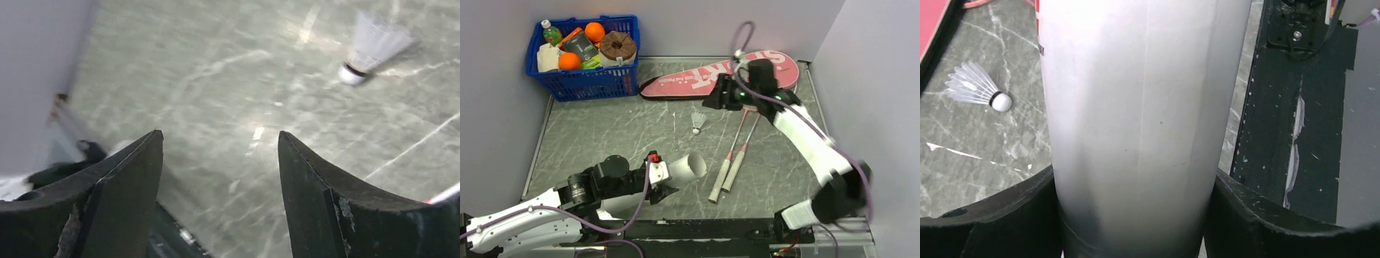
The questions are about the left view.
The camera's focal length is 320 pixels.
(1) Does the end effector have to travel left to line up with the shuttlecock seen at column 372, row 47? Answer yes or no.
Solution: no
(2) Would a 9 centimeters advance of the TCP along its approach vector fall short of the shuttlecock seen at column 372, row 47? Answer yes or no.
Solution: yes
